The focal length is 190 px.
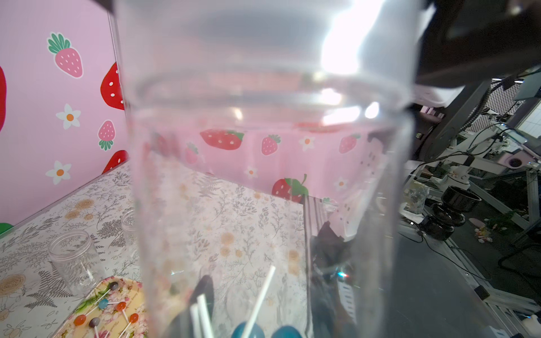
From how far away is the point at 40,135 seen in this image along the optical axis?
1.529 feet

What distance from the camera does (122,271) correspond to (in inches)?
16.30

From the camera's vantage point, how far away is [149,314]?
0.36 metres

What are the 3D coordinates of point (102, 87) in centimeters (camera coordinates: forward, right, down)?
(59.1, -50.5, -26.0)

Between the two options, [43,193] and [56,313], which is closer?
[56,313]

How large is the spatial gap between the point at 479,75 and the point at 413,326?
1.877ft

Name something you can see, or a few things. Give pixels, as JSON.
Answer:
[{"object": "clear plastic jar", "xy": [263, 175]}]

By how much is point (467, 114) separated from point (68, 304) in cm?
72.2

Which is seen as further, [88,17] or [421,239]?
[421,239]

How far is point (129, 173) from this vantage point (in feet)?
2.23

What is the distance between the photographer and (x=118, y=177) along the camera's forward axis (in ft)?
2.14

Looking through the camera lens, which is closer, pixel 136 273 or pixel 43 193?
pixel 136 273

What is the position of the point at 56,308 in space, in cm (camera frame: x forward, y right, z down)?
(34.2, -37.8, 22.6)

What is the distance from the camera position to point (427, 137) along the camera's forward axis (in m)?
0.29

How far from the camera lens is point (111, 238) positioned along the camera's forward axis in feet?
1.54

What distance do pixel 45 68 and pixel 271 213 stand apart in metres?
0.68

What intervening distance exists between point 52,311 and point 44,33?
56.6cm

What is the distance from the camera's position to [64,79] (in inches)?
19.45
